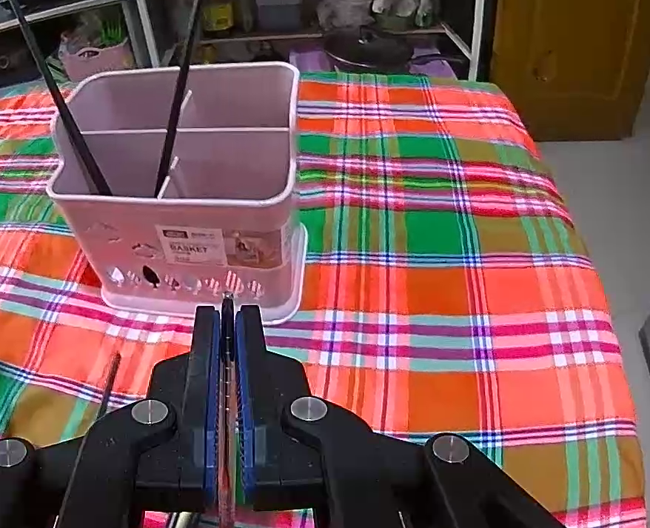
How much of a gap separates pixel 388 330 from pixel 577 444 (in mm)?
151

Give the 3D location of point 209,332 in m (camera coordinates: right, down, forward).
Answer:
(-0.027, 0.016, 0.105)

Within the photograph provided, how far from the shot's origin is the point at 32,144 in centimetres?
44.3

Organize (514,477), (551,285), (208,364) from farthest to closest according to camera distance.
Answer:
(551,285)
(514,477)
(208,364)

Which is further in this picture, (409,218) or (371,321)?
(409,218)

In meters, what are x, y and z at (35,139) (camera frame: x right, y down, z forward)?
(-0.343, -0.145, 0.451)

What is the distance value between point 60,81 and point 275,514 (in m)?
1.435

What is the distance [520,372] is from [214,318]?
23.2cm

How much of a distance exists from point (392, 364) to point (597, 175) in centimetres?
168.7

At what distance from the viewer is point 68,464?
6.6 centimetres

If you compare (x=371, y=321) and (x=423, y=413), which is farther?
(x=371, y=321)

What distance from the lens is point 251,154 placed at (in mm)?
257

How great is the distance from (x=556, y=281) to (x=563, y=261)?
0.071ft

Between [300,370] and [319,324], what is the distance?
0.207 meters

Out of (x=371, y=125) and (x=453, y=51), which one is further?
(x=453, y=51)

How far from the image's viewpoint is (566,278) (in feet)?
1.037

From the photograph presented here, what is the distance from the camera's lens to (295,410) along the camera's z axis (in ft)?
0.273

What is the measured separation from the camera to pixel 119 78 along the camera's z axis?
0.876 ft

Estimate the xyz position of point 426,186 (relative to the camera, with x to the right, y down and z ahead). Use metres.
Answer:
(0.088, -0.064, 0.382)

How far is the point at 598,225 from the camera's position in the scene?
1.378 m

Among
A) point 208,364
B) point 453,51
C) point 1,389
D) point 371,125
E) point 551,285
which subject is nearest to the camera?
point 208,364

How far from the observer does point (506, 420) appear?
0.824 ft

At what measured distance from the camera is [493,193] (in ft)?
1.229
